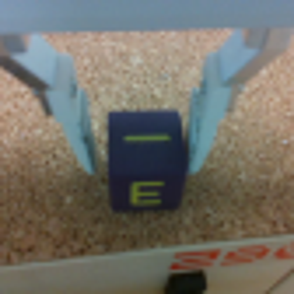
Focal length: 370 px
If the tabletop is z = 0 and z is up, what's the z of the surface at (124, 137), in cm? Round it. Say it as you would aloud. four centimetres
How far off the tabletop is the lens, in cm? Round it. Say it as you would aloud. seventeen centimetres
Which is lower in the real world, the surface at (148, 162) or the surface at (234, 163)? the surface at (234, 163)
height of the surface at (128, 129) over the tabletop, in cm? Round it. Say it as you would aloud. four centimetres
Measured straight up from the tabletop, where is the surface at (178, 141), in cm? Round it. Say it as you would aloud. four centimetres
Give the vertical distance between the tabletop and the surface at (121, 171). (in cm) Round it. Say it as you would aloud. three centimetres
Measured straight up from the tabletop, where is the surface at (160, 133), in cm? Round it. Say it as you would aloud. four centimetres
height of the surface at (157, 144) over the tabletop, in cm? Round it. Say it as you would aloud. four centimetres
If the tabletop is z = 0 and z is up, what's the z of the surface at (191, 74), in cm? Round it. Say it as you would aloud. zero centimetres
